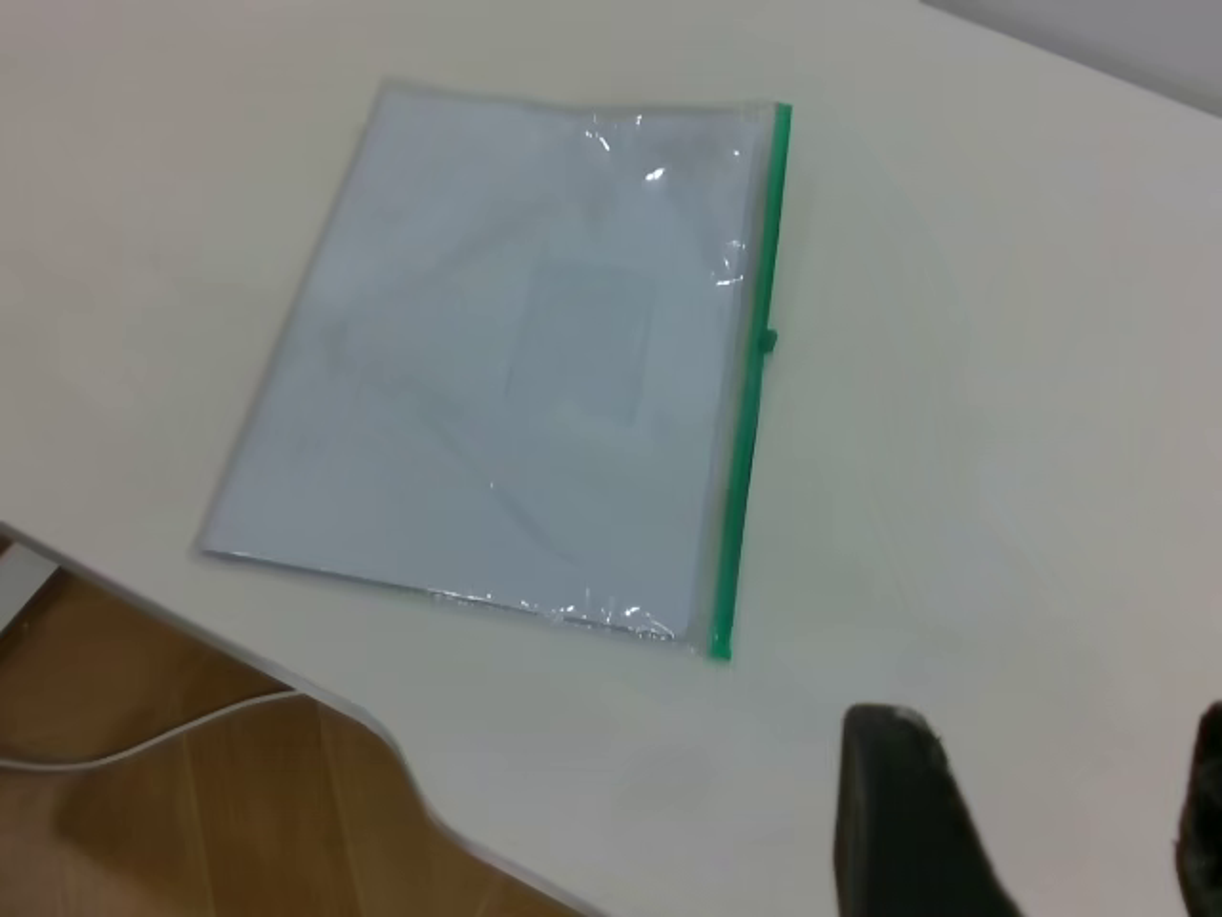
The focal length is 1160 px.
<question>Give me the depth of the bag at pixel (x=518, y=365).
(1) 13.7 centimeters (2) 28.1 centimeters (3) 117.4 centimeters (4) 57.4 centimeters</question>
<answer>4</answer>
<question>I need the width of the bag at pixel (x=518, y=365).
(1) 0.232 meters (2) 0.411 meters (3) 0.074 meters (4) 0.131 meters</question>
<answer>1</answer>
